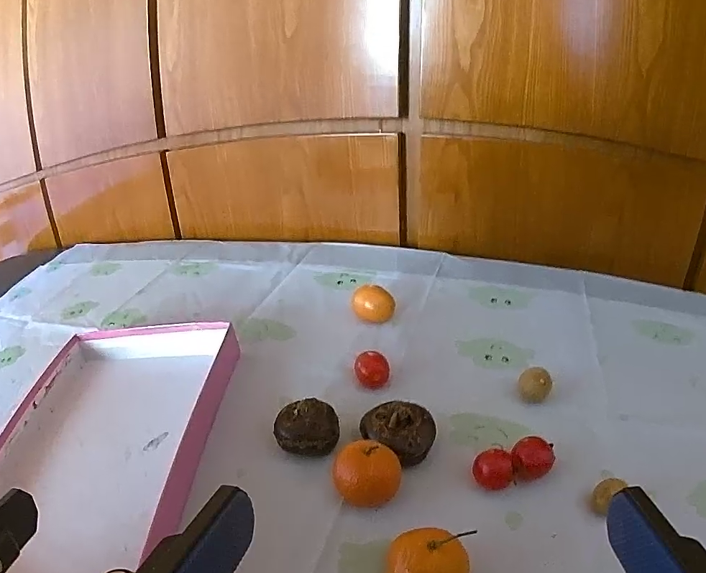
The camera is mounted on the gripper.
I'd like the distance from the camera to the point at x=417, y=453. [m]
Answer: approx. 0.26 meters
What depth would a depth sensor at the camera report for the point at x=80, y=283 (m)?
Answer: approx. 0.58 meters
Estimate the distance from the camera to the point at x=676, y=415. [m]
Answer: approx. 0.27 meters
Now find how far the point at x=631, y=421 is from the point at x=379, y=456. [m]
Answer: approx. 0.20 meters
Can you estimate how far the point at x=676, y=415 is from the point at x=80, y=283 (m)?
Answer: approx. 0.75 meters
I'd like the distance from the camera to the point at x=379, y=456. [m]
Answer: approx. 0.23 meters
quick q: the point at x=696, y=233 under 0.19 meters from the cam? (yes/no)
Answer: no
